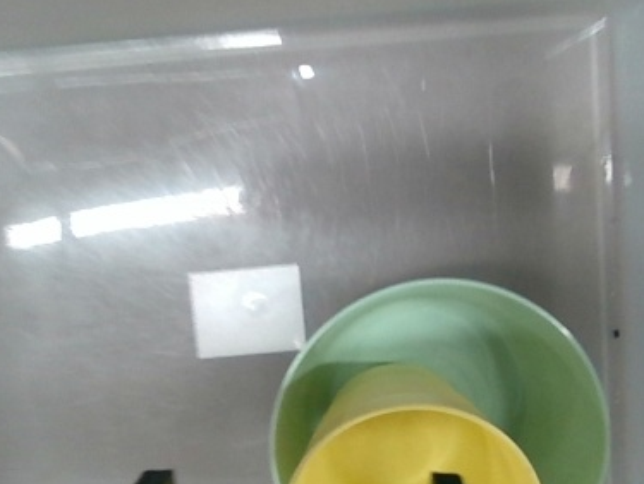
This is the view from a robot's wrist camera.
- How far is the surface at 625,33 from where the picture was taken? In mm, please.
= 255
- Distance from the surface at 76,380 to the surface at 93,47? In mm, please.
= 135
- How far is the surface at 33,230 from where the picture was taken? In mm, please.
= 273
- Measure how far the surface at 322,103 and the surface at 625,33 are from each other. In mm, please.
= 120
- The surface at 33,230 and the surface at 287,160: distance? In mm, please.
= 107
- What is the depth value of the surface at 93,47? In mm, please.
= 267
